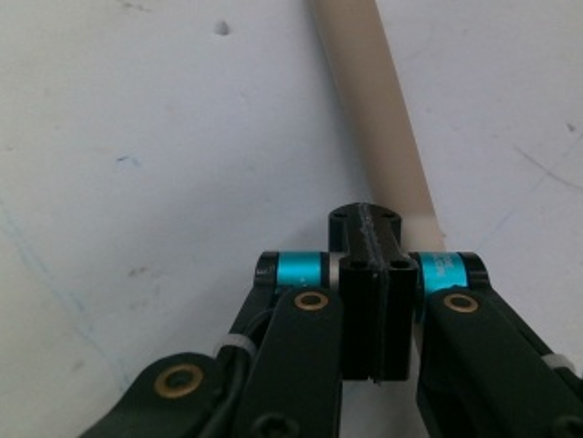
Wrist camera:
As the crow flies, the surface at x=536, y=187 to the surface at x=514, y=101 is 3 cm.
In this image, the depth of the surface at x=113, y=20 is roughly 14 cm.
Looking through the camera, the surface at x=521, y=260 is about 11 cm away.
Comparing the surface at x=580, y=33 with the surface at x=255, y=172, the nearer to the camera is the surface at x=255, y=172.
